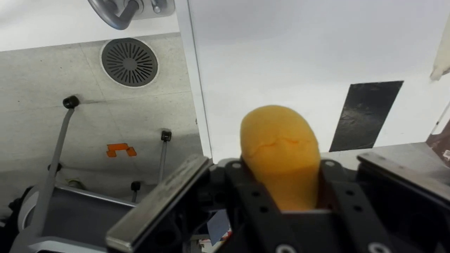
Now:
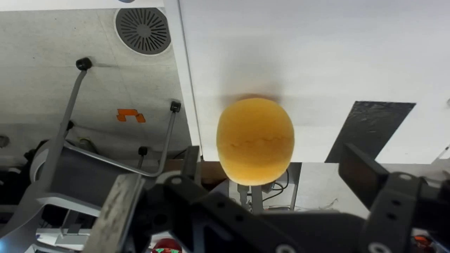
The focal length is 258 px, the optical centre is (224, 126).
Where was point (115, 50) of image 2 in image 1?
[102, 86]
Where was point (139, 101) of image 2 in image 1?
[129, 134]
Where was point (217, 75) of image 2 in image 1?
[223, 72]
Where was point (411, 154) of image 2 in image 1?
[406, 134]
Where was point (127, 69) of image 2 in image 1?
[115, 103]
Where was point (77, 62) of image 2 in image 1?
[64, 100]
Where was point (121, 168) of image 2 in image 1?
[118, 204]
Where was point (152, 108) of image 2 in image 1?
[142, 139]
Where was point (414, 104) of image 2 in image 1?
[402, 81]
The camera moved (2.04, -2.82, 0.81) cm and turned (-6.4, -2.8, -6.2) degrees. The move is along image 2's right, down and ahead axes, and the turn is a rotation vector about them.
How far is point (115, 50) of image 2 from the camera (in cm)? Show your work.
In image 1: (102, 86)
Lens distortion: small
With the camera's turn undone = (102, 86) rotated by (6.4, 2.8, 6.2) degrees = (121, 45)
Shift in x = 121 - 115 = 6 px, too small to triangulate
Estimated depth ~ 111.3 cm
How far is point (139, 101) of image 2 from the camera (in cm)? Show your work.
In image 1: (129, 134)
Lens distortion: small
With the camera's turn undone = (129, 134) rotated by (6.4, 2.8, 6.2) degrees = (144, 96)
Shift in x = 144 - 139 = 5 px, too small to triangulate
Estimated depth ~ 131.6 cm
